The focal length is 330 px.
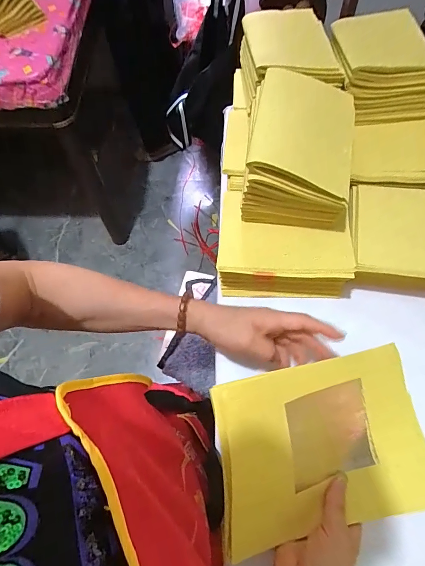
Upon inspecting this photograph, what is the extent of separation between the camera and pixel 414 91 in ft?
1.439

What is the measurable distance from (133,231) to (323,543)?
1.459 meters

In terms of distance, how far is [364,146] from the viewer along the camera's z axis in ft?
1.634

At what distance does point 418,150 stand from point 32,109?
896mm

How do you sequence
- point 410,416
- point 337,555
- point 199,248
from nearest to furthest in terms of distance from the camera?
1. point 337,555
2. point 410,416
3. point 199,248

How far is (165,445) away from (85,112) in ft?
6.112

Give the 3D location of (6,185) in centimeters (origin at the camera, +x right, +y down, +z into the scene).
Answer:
(-104.2, -49.3, 168.4)

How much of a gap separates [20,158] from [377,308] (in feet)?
5.736

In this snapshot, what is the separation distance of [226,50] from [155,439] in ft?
3.551

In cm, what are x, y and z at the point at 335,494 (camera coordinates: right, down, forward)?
(12.0, 20.7, 32.7)

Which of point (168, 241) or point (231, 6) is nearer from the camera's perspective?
point (231, 6)

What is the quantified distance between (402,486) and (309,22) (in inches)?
25.27

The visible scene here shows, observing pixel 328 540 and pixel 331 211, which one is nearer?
pixel 328 540

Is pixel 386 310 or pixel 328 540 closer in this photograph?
pixel 328 540

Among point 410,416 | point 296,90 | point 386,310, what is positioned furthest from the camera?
point 386,310

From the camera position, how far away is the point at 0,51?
0.834m

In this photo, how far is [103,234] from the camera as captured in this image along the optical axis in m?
1.595

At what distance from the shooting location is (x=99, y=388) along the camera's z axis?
0.215 meters

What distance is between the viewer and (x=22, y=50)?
0.837m

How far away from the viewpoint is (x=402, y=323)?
46.8 centimetres

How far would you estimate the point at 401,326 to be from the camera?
470 mm

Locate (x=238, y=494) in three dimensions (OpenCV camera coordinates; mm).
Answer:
(23, 186, 294)

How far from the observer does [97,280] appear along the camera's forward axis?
1.147 ft
